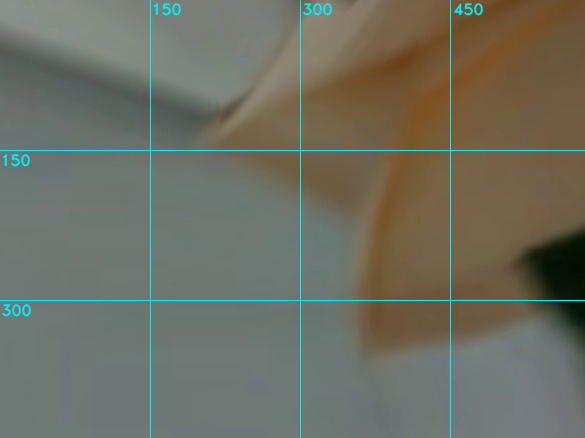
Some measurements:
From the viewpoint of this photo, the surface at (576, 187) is 0.369 metres away.
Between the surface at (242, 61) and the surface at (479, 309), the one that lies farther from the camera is the surface at (242, 61).
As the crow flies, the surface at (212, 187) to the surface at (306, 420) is 0.168 metres.
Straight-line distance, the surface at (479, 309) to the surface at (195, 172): 0.309 metres.
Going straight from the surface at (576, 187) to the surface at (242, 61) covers 0.332 metres.
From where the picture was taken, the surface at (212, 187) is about 0.644 metres away.
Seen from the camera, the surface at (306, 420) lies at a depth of 0.622 metres.
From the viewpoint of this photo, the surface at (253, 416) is 0.583 metres away.
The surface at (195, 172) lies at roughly 0.638 metres from the camera.
